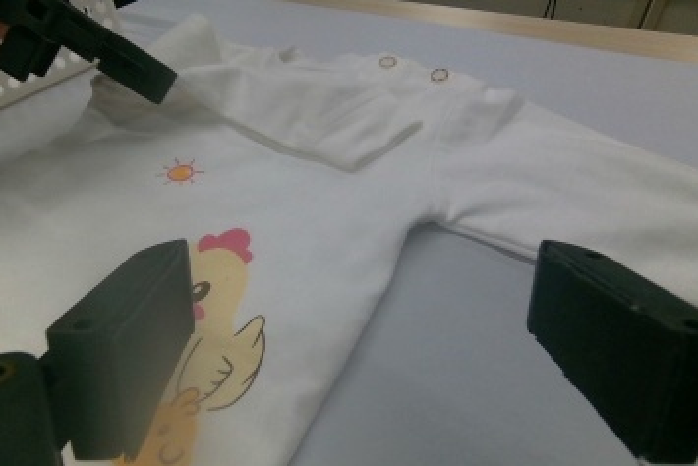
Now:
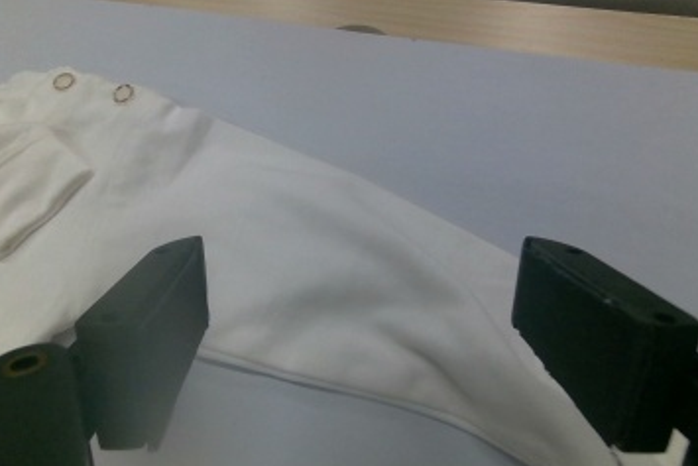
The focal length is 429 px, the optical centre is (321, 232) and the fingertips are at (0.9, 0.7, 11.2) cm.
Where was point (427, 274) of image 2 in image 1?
out of view
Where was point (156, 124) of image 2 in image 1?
[477, 97]
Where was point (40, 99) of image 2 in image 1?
[368, 72]
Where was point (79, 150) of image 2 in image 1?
[408, 108]
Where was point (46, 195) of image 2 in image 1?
[387, 134]
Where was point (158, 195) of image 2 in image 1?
[480, 148]
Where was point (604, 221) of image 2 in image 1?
out of view
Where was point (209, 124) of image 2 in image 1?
[521, 104]
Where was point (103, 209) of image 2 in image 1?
[434, 150]
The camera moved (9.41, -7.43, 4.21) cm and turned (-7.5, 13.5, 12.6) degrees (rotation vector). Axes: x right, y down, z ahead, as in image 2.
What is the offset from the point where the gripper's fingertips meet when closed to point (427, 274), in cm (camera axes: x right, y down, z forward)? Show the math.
Match in image 1: out of view, so can't triangulate
Estimated depth ≈ 16.5 cm
Right of the camera = (x − centre x) × depth / focal length = (427 − 321) × 16.5 / 429 = 4.1 cm
Down from the camera = (y − centre y) × depth / focal length = (274 − 232) × 16.5 / 429 = 1.6 cm
From the fingertips = (right, down, depth) − fingertips = (4.1, 1.6, 16.5) − (0.9, 0.7, 11.2) = (3.2, 0.9, 5.3) cm
Between the fingers? no
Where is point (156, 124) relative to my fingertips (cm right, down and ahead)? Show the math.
Match in image 1: (477, 97)
Lens distortion: small
Corrected for the turn = (477, 97) rotated by (7.5, -13.5, -12.6) degrees = (337, 20)
Disparity in x = 337 − 156 = 181 px
Pixels from centre = 337 − 321 = 16 px
Depth = (focal length × move right − pixels from centre × move ahead) / disparity = (429 × 9.41 − 16 × 4.21) / 181 = (4036.89 − 67.36) / 181 = 3969.53 / 181 = 21.9 cm
Right of the camera = (x − centre x) × depth / focal length = (156 − 321) × 21.9 / 429 = -8.4 cm
Down from the camera = (y − centre y) × depth / focal length = (124 − 232) × 21.9 / 429 = -5.5 cm
From the fingertips = (right, down, depth) − fingertips = (-8.4, -5.5, 21.9) − (0.9, 0.7, 11.2) = (-9.3, -6.2, 10.7) cm
Between the fingers? no
